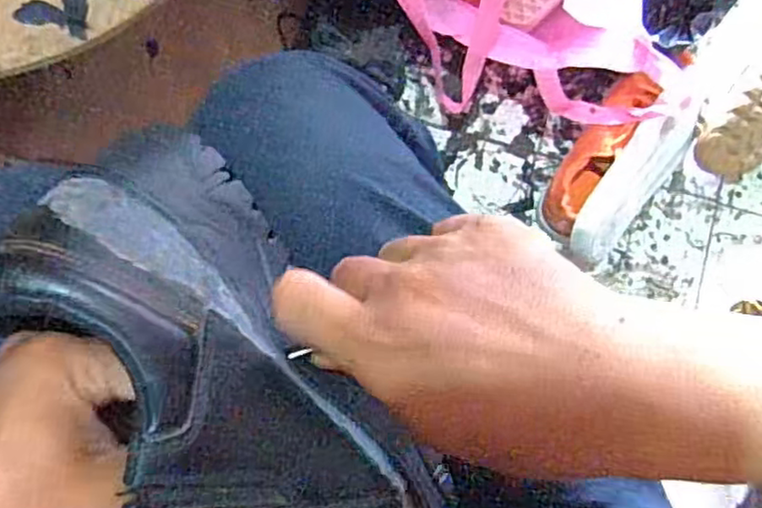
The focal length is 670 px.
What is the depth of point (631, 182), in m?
0.79
